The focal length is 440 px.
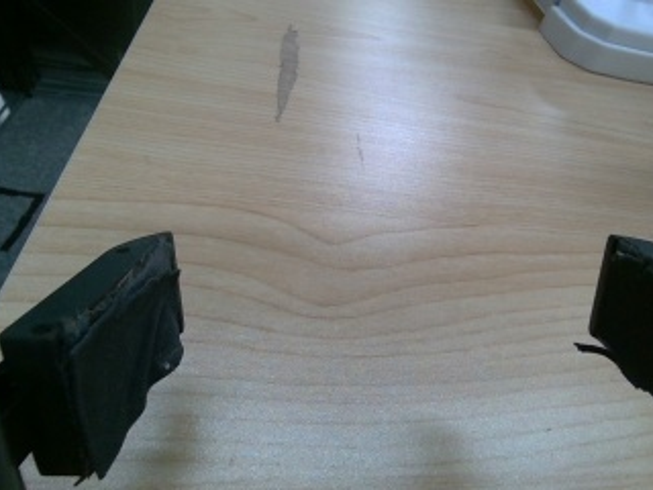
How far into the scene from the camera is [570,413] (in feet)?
0.42

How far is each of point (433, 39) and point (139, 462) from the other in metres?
0.28

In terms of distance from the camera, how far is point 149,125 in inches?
7.05

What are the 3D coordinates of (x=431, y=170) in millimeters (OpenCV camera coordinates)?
(46, -32, 191)

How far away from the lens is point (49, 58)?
1159mm

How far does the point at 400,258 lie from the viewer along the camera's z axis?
156 mm

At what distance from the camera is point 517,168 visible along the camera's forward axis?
0.20 m

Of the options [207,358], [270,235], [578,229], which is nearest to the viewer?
[207,358]

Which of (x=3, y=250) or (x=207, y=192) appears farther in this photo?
(x=3, y=250)

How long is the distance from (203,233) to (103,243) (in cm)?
3.0

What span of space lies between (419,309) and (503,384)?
0.109 ft

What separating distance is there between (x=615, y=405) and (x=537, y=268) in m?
0.05

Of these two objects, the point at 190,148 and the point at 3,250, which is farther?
the point at 3,250

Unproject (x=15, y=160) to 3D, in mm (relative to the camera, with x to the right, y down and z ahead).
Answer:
(-713, -195, 1026)

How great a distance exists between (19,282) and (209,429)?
0.229 ft

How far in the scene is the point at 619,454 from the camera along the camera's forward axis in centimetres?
12.2

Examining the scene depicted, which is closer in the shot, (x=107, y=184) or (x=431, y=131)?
(x=107, y=184)

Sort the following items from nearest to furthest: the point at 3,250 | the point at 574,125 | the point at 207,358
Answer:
1. the point at 207,358
2. the point at 574,125
3. the point at 3,250

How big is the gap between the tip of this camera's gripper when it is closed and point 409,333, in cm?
3.4

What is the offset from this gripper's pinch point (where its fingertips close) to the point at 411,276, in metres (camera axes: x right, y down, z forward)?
(0.015, 0.004, 0.039)

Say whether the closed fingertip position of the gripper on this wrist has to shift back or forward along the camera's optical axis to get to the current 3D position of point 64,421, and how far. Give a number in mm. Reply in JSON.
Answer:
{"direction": "back", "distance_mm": 53}

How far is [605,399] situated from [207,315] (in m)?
0.12

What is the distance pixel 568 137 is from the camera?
0.753ft

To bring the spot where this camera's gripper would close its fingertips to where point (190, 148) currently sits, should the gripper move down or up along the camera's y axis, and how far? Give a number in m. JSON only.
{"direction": "up", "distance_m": 0.044}

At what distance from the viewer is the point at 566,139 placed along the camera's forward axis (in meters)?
0.23

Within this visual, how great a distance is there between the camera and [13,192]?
37.98 inches

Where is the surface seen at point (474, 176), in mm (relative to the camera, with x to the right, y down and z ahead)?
(66, -30, 194)
